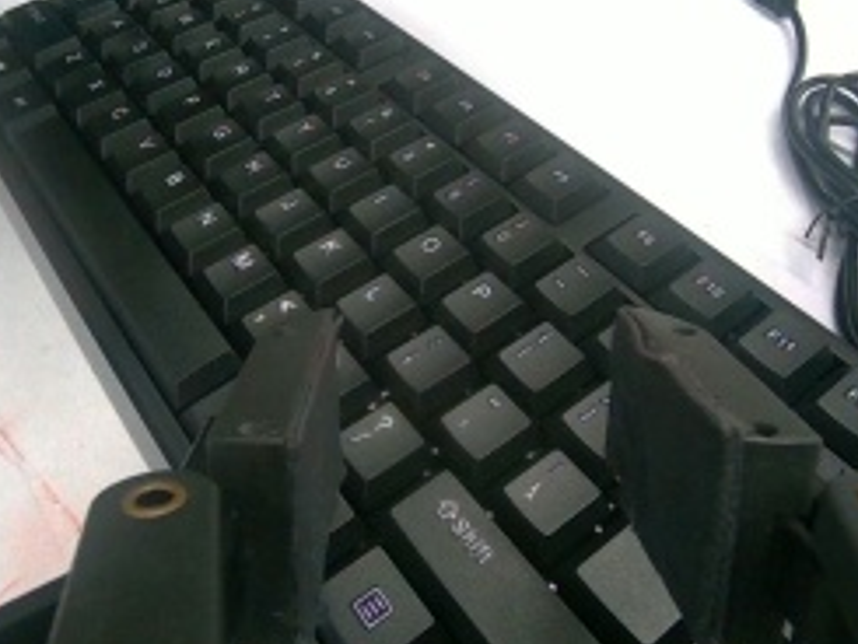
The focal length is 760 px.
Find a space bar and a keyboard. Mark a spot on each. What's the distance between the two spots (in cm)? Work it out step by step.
Space bar: at (183, 355), depth ≈ 16.5 cm
Keyboard: at (264, 166), depth ≈ 20.1 cm
Offset in the image plane ≈ 5.0 cm
Depth offset = 20.1 - 16.5 = 3.6 cm
Distance = √(offset in the image plane² + depth offset²) = √(5.0² + 3.6²) = 6.2 cm
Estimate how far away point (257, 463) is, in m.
0.07
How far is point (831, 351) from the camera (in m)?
0.16
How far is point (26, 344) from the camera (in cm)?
19.2
